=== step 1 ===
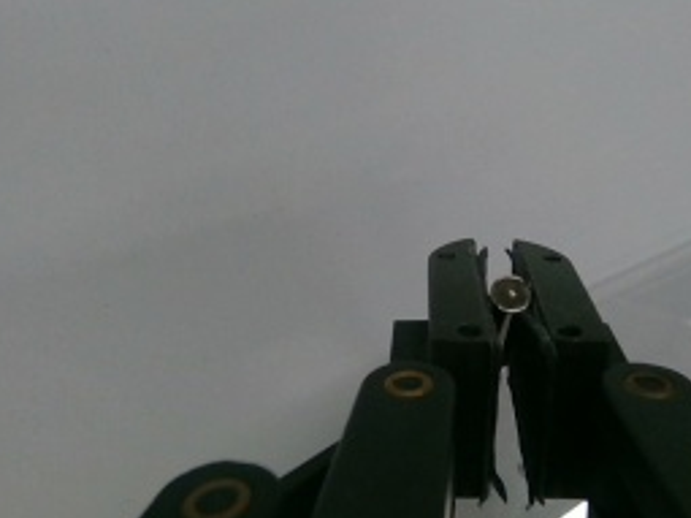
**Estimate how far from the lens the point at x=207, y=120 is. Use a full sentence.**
Judging by eye, the point at x=207, y=120 is 6.5 inches from the camera.

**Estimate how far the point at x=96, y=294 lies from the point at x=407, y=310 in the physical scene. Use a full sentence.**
As the crow flies, the point at x=407, y=310 to the point at x=96, y=294 is 2.9 inches.

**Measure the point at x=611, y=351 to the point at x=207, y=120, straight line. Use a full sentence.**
From the point at x=611, y=351 to the point at x=207, y=120 it is 4.9 inches.

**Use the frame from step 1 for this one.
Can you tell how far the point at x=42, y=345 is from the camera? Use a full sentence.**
The point at x=42, y=345 sits 5.7 inches from the camera.

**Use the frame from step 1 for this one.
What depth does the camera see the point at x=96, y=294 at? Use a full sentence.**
The point at x=96, y=294 has a depth from the camera of 5.9 inches.

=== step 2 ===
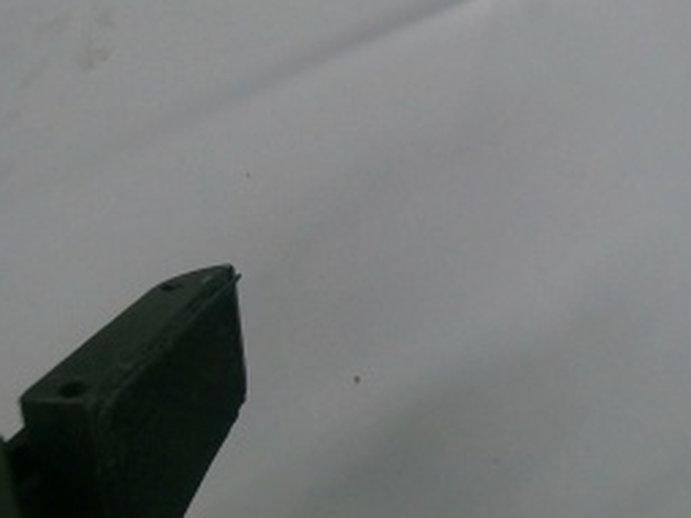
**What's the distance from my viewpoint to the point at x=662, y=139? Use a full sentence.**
The range from the camera to the point at x=662, y=139 is 6.3 inches.

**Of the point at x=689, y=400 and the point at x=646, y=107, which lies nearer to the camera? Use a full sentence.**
From the camera's viewpoint, the closer of the point at x=689, y=400 and the point at x=646, y=107 is the point at x=689, y=400.

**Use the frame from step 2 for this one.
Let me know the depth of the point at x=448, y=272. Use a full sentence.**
The z-distance from the camera to the point at x=448, y=272 is 6.2 inches.

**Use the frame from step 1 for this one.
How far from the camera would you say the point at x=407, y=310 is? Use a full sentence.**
The depth at the point at x=407, y=310 is 5.9 inches.

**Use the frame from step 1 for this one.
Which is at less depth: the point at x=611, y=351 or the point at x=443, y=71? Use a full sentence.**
In the comparison between the point at x=611, y=351 and the point at x=443, y=71, the closer to the camera is the point at x=611, y=351.

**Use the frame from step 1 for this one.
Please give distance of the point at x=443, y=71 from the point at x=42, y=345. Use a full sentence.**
Going straight from the point at x=443, y=71 to the point at x=42, y=345 covers 5.0 inches.

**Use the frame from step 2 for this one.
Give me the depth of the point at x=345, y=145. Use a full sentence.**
The distance from the camera to the point at x=345, y=145 is 7.3 inches.

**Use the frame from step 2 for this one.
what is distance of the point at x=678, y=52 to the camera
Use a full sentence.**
The range from the camera to the point at x=678, y=52 is 6.9 inches.

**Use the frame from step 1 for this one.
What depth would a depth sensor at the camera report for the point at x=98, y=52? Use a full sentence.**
Measured from the camera, the point at x=98, y=52 is 6.7 inches away.

